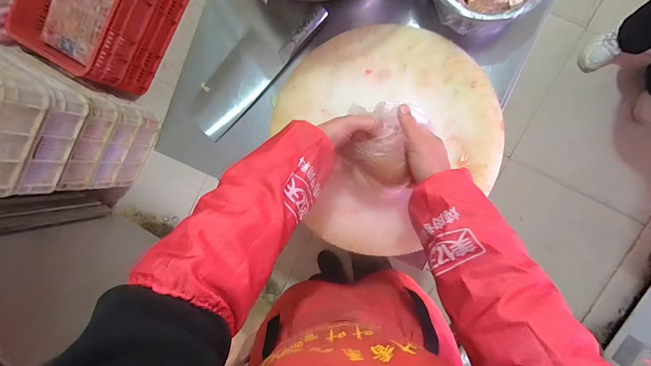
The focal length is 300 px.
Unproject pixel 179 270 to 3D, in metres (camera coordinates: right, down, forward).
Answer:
(-0.129, 0.077, 0.265)

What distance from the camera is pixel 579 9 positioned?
1189mm

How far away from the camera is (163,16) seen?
1.396 m

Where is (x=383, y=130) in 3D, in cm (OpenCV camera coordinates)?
(8.5, -7.8, 43.9)

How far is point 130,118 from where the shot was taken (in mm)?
1302

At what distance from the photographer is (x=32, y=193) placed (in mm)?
1051

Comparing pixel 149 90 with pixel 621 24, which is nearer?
pixel 621 24

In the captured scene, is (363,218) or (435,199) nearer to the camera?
(435,199)

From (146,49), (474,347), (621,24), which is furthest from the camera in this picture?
(146,49)

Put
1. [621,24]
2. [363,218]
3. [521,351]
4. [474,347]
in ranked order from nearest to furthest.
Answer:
[521,351] < [474,347] < [363,218] < [621,24]

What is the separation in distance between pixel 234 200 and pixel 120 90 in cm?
141.6

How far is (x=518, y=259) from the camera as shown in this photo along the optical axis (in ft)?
1.074

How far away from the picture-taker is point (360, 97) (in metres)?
0.541

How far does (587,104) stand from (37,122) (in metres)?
2.027

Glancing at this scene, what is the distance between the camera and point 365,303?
2.007ft

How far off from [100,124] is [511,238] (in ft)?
4.661

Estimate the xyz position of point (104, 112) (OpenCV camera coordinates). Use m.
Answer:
(-0.873, -0.279, 1.185)

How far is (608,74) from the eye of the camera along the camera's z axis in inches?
46.70

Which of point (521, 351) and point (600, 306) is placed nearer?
point (521, 351)

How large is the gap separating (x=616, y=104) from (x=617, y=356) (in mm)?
989

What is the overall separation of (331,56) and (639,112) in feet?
4.668

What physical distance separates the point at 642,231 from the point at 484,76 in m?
1.291

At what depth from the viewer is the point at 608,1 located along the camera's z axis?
1195mm
